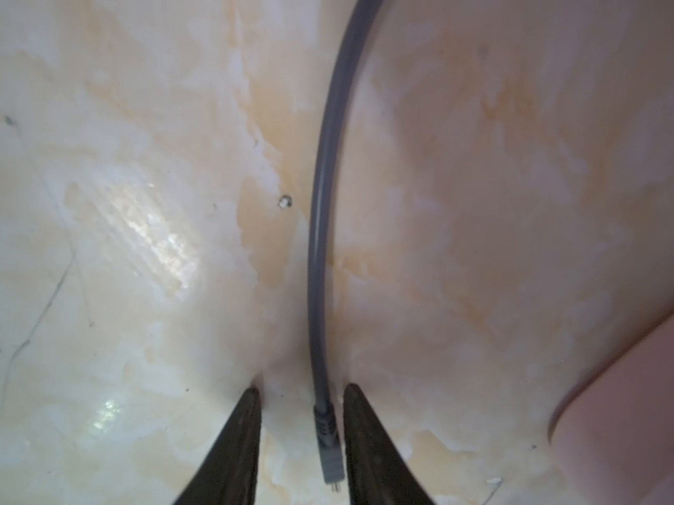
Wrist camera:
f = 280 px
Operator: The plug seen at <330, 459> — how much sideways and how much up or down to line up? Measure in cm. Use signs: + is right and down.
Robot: +1.0, +2.3
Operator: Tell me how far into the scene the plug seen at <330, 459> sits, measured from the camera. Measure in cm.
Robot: 10.2
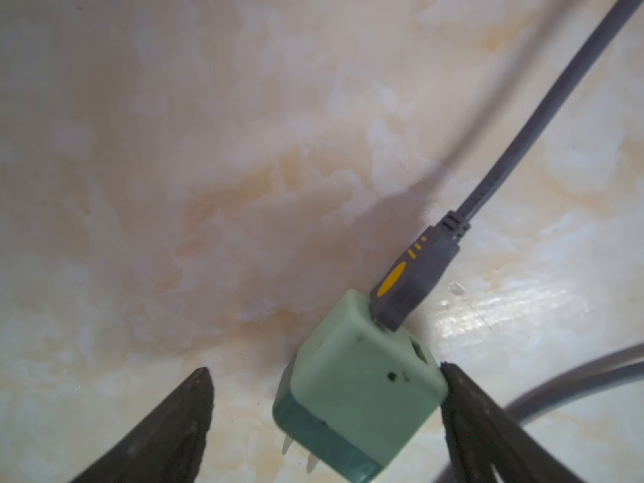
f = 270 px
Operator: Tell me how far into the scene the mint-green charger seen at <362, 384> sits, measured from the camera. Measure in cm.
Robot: 7.7
